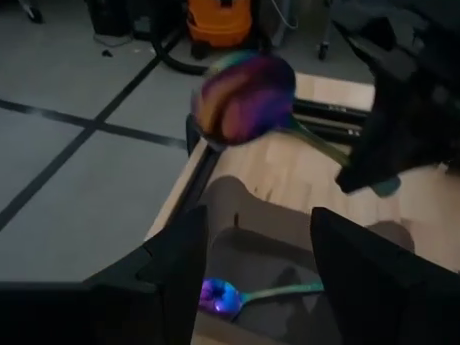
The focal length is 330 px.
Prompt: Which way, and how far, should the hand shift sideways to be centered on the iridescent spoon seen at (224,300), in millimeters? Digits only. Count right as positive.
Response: -21

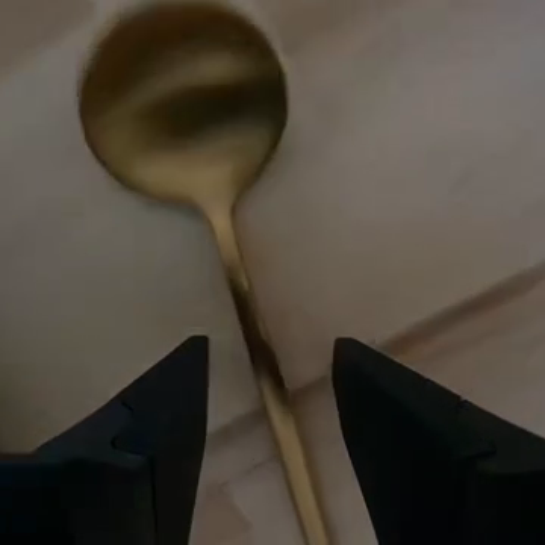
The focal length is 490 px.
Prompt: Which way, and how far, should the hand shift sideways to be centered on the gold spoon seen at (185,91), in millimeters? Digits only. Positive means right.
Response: -20

